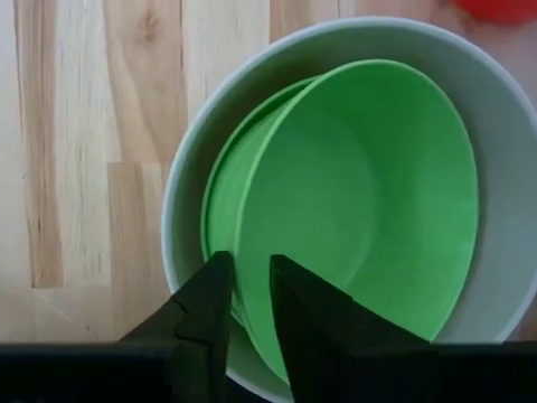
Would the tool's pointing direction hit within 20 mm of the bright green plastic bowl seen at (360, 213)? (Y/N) N
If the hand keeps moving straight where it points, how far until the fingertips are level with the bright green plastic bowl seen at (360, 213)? 5.4 cm
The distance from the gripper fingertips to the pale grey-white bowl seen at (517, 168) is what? 13.0 cm
